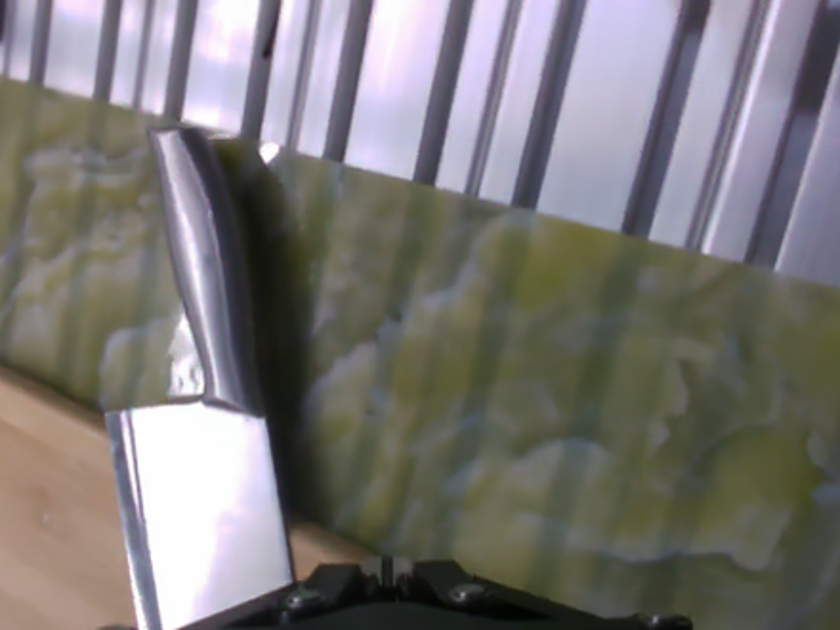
A ruler laid along the handle at <199, 209> would read about 11.1 centimeters.
Edge to edge, the handle at <199, 209> spans 2.9 centimeters.
Between the handle at <199, 209> and the knife at <209, 552>, the distance is 13.9 centimeters.
In camera coordinates, the handle at <199, 209> has a depth of 33.3 centimeters.
From the lens, the knife at <209, 552> is about 35.4 centimeters away.
